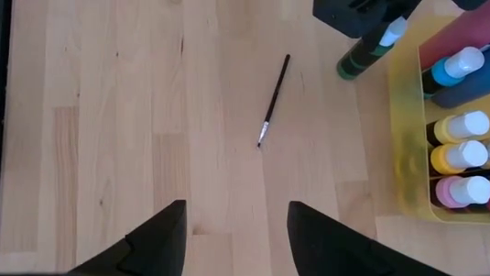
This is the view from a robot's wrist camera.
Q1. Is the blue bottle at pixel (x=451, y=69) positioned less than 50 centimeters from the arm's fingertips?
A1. Yes.

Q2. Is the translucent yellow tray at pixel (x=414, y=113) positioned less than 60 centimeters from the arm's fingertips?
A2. Yes.

